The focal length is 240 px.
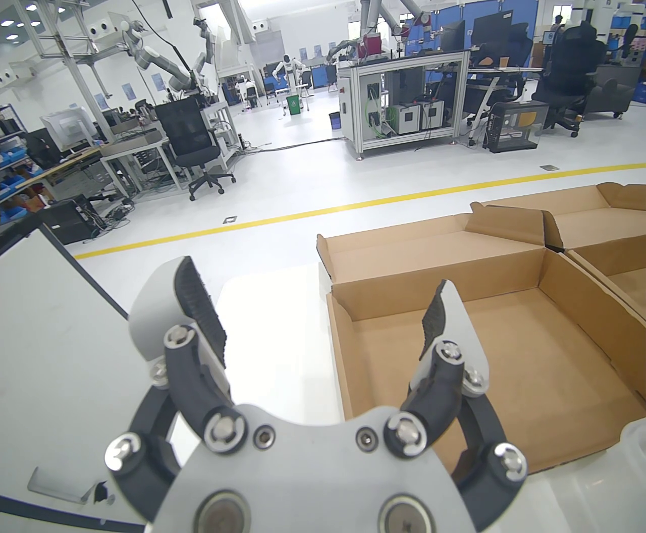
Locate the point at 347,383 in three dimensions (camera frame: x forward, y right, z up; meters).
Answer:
(0.229, 0.031, -0.108)

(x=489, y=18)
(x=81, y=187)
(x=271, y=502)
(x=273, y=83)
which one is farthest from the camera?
(x=273, y=83)

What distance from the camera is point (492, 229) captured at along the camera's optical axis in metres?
0.44

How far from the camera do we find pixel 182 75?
8.990ft

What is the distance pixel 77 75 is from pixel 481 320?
4549 millimetres

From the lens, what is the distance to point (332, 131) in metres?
3.97

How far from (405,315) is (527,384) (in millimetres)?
158

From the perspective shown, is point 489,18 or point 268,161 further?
point 268,161

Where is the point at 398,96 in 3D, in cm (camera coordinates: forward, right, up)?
(281.8, 100.8, 208.4)

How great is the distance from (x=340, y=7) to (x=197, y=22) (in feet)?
9.89

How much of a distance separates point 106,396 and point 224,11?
5.47 m

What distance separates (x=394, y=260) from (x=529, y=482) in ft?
0.98

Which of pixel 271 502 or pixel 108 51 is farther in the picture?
pixel 108 51

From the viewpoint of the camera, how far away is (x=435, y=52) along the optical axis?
2.47 m

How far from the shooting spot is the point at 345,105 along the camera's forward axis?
282.3 centimetres

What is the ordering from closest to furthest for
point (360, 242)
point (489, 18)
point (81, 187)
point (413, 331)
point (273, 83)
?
point (413, 331)
point (360, 242)
point (489, 18)
point (81, 187)
point (273, 83)

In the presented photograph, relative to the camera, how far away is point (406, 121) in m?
2.71

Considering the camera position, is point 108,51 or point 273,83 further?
point 273,83

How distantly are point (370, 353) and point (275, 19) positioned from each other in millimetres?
7212

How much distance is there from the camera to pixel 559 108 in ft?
8.15

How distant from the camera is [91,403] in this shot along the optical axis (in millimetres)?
408

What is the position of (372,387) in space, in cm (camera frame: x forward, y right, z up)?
(28.3, 6.8, -13.9)

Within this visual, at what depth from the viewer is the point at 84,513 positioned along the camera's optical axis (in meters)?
0.30
